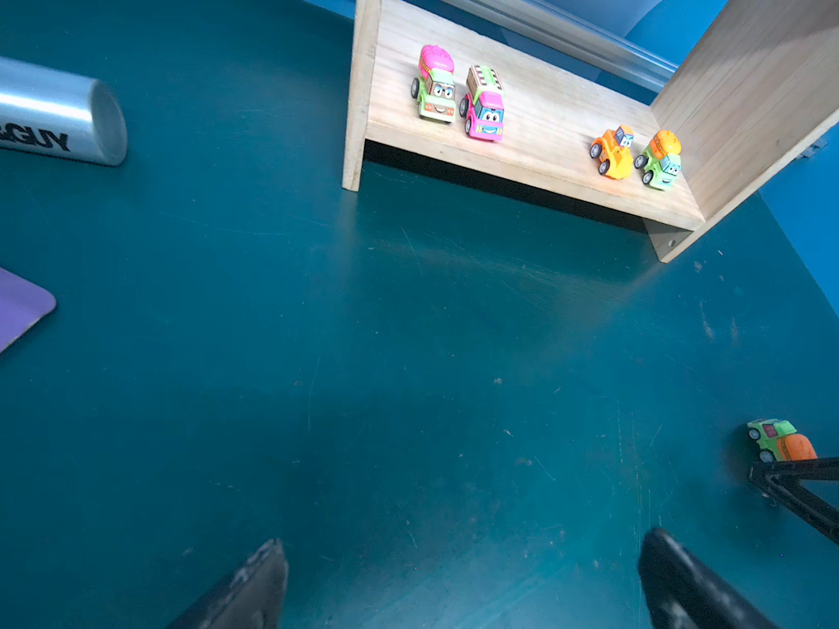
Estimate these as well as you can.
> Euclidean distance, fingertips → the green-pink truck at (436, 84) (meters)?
0.294
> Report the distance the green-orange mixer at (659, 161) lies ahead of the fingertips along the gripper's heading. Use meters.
0.334
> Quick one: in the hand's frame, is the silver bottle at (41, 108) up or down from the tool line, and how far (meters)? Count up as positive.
0.112
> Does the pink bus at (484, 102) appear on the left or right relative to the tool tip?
right
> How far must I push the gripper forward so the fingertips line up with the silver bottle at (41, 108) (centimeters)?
18.5
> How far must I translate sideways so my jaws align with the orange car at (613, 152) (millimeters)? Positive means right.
151
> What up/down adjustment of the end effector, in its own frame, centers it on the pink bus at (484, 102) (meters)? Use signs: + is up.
0.124
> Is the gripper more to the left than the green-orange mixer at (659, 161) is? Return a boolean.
true
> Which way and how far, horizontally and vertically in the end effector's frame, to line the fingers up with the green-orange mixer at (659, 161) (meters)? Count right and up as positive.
[0.208, 0.084]
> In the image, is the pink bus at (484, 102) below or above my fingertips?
above
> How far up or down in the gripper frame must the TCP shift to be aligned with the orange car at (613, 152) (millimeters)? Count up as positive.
91
